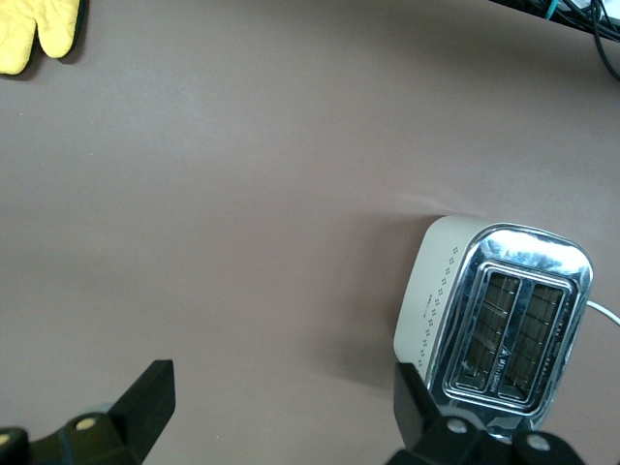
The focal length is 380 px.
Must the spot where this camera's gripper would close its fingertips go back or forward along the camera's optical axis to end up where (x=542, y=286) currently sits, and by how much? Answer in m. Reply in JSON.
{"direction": "forward", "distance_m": 0.277}

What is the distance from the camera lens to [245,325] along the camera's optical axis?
23.52 inches

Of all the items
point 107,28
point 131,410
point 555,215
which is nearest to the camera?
point 131,410

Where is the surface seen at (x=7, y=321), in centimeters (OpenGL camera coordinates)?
(-48.3, -13.8, -58.7)

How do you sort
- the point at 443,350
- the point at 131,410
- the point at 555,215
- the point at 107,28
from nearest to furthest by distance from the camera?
the point at 131,410 < the point at 443,350 < the point at 107,28 < the point at 555,215

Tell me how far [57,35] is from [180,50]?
0.553ft

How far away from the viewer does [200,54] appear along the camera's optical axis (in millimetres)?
552

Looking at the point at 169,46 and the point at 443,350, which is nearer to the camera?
the point at 443,350

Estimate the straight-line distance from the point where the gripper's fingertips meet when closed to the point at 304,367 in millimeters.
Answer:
471

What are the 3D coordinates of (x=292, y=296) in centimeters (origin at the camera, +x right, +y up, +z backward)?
(-3.2, -9.9, -59.4)

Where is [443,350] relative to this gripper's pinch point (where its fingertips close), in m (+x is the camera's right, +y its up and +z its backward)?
(0.159, -0.072, -0.261)

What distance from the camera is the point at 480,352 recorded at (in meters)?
0.436

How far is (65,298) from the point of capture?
1.922 feet

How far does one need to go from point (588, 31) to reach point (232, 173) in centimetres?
58.1

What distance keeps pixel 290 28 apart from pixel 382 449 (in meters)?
0.689

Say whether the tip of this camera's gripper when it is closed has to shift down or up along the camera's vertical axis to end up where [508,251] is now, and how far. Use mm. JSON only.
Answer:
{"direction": "up", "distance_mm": 41}

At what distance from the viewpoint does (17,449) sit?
9.7 centimetres

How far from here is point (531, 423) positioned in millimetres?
438

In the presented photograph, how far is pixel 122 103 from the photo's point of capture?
1.825 feet

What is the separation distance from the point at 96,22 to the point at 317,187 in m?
0.403

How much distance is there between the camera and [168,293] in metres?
0.589

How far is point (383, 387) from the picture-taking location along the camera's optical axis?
2.015 feet

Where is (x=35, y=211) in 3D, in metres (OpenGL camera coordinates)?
(-0.425, 0.035, -0.570)

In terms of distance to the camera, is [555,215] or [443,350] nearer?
[443,350]

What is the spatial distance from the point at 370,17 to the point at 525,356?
0.511 meters

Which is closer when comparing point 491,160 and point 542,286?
point 542,286

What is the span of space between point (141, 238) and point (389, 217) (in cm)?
38.6
